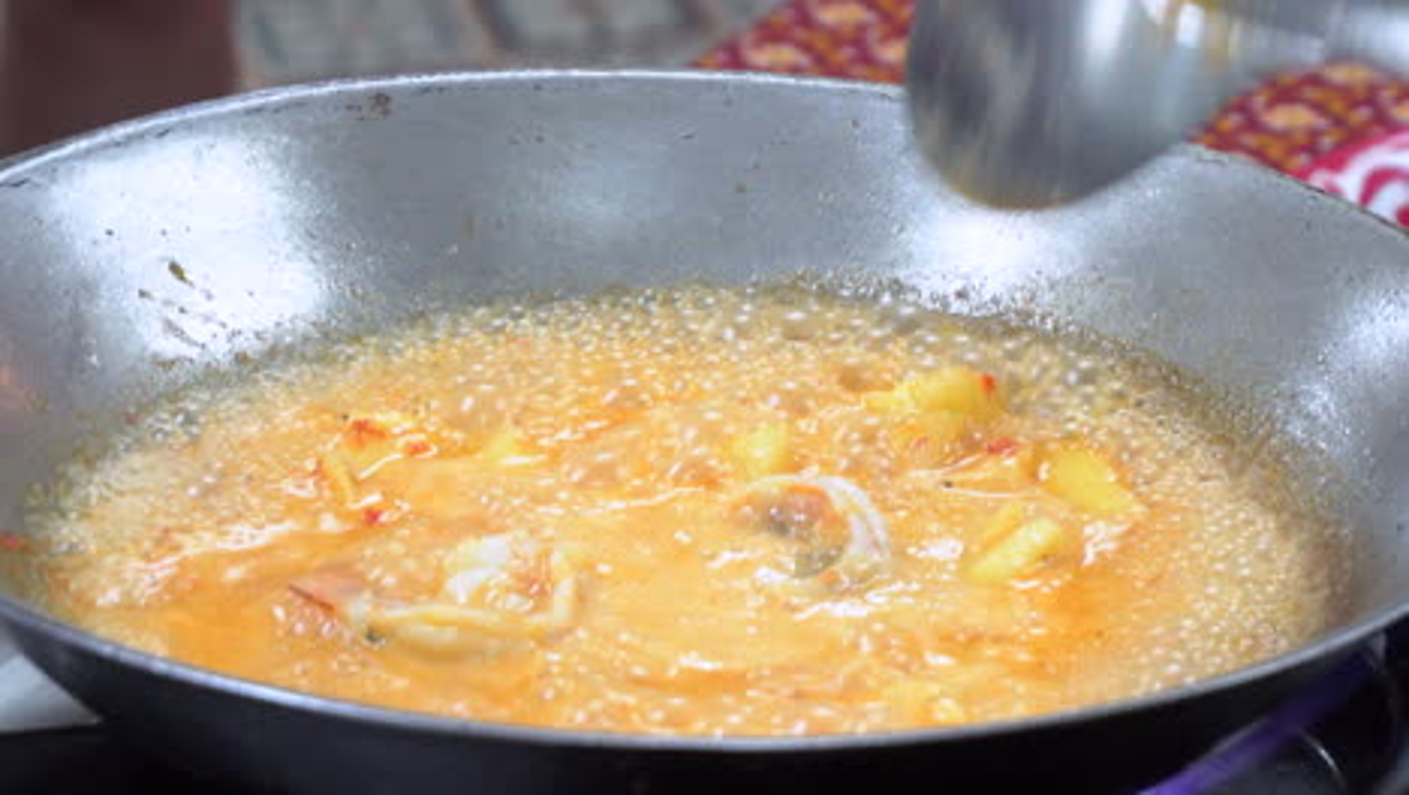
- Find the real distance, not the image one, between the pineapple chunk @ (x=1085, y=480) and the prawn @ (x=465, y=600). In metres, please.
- Roughly 0.143 m.
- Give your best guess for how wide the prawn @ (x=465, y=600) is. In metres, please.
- Roughly 0.020 m.
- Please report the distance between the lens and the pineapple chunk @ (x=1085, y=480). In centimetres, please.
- Roughly 61.8 cm.
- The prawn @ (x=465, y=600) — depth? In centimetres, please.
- Roughly 55.8 cm.
